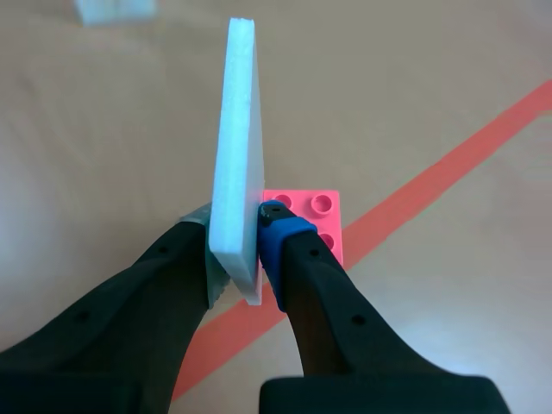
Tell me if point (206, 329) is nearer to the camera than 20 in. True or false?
True.
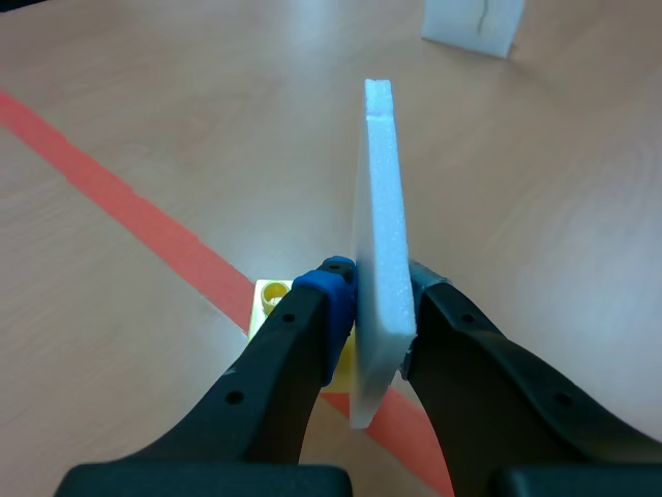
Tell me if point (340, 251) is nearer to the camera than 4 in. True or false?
False.
